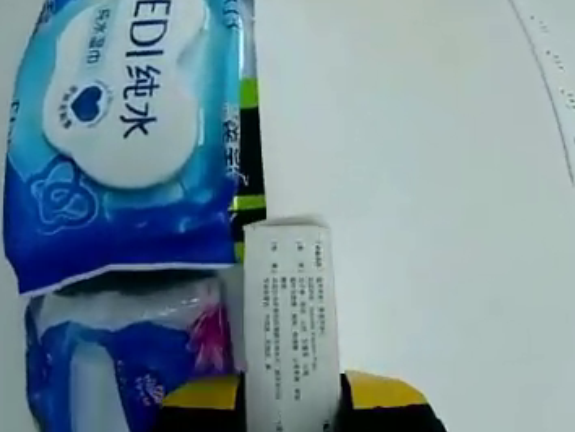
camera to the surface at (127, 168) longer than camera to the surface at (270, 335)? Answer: yes
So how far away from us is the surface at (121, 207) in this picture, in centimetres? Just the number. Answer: 12
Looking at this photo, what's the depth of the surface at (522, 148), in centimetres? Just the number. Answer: 21
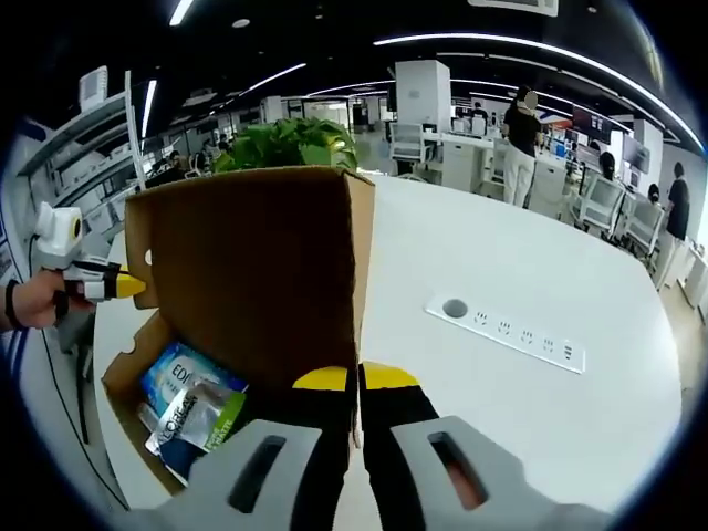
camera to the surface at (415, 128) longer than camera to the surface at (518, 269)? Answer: yes
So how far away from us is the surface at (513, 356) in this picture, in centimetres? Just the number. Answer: 25
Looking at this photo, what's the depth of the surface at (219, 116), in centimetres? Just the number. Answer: 451
